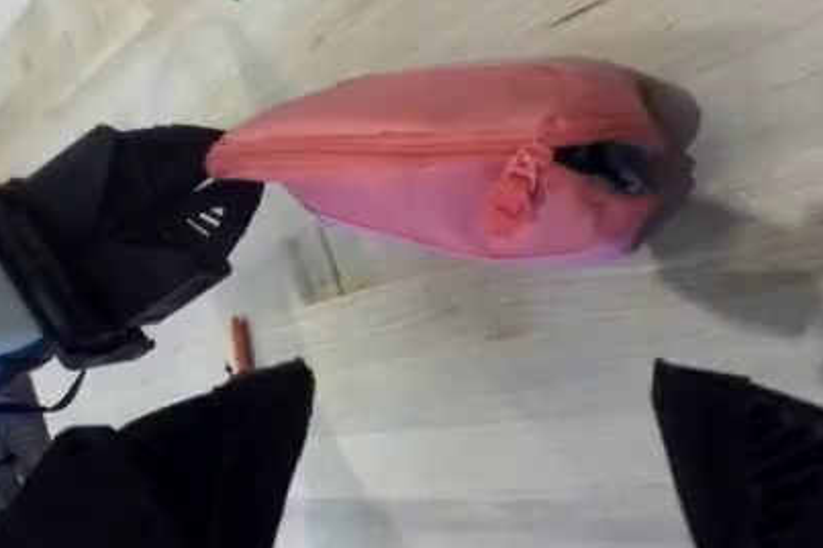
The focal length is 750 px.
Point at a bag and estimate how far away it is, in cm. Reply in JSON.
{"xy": [482, 160], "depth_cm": 27.4}
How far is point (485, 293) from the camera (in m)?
0.398
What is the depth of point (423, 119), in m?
0.290
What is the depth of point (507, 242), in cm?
32.0
